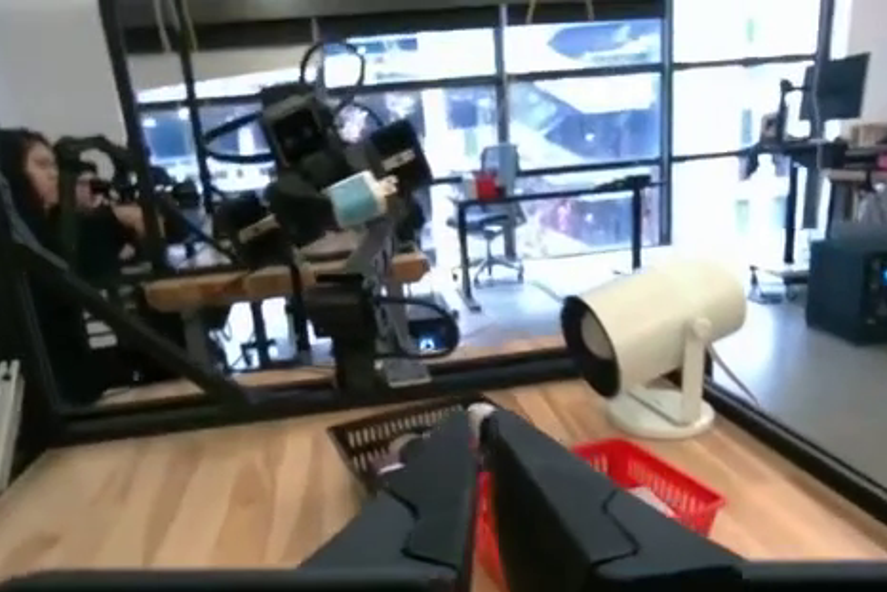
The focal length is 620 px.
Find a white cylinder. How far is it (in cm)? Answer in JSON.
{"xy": [625, 322], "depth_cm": 56.3}
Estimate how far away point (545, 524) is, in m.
0.073
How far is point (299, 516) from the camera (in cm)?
52.1
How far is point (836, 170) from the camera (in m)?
3.264
